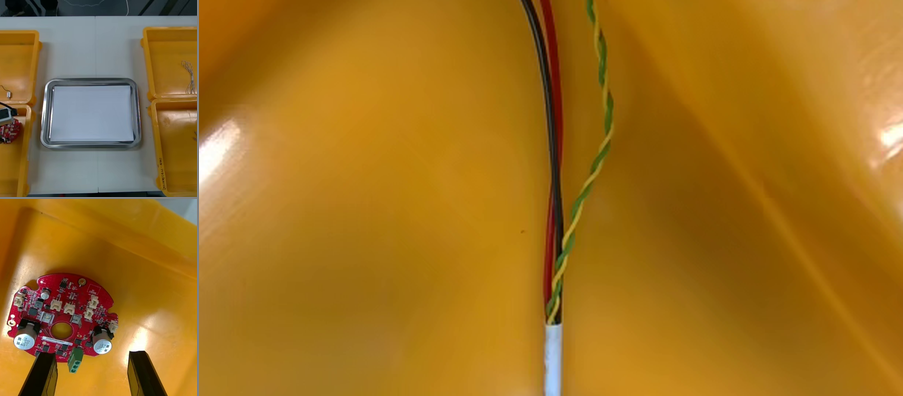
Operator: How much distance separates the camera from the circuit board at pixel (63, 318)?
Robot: 13.9 cm
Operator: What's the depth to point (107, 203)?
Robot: 6.8 cm
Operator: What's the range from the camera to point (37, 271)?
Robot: 13.1 cm
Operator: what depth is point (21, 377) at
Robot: 16.1 cm
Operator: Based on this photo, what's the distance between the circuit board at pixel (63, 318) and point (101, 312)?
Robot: 3.3 cm
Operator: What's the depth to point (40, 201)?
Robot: 9.1 cm
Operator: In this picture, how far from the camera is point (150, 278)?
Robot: 15.5 cm
